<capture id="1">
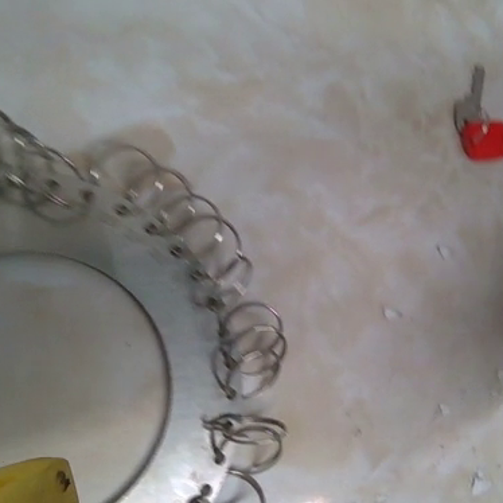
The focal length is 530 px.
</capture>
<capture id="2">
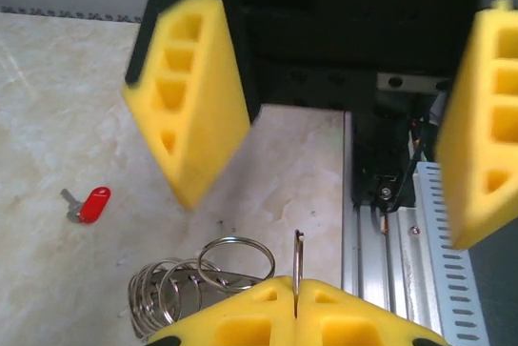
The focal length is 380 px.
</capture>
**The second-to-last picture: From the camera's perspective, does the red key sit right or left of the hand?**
right

